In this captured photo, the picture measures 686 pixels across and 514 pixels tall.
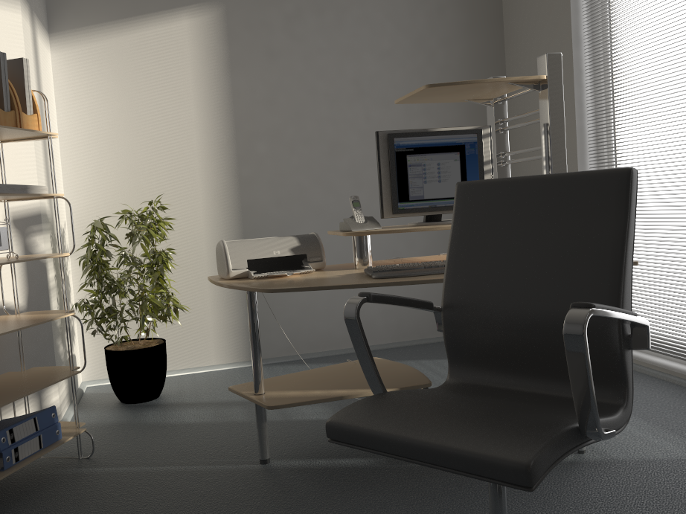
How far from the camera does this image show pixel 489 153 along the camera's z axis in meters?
2.90

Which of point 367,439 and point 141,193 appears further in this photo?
point 141,193

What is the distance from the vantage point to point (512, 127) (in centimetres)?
304

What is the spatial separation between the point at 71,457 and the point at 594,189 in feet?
7.88

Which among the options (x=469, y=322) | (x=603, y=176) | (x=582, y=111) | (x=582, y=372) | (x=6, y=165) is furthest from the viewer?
(x=582, y=111)

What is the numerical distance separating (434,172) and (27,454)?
197cm

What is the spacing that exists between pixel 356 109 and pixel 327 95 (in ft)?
0.70

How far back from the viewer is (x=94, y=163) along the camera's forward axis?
13.2 feet

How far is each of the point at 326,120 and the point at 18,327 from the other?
8.19ft

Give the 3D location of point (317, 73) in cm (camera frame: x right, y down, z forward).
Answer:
(-17, -121, 433)

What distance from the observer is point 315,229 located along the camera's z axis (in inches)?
173

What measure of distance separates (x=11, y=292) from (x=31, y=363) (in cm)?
36

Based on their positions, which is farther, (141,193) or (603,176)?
(141,193)

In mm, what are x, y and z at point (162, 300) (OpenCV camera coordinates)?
(-1036, 252, 3792)

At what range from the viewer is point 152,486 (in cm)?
249

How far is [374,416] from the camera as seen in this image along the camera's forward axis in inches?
56.3

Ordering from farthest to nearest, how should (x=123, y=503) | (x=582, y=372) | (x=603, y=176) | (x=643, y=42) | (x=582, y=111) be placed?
(x=582, y=111)
(x=643, y=42)
(x=123, y=503)
(x=603, y=176)
(x=582, y=372)

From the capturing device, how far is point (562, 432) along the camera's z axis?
4.11 ft

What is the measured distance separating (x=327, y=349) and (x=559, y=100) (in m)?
2.38

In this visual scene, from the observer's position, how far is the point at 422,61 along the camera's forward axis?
178 inches

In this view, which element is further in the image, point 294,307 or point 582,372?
point 294,307

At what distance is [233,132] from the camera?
422 centimetres

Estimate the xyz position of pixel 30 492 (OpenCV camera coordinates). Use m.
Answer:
(-1.18, 0.89, 2.51)
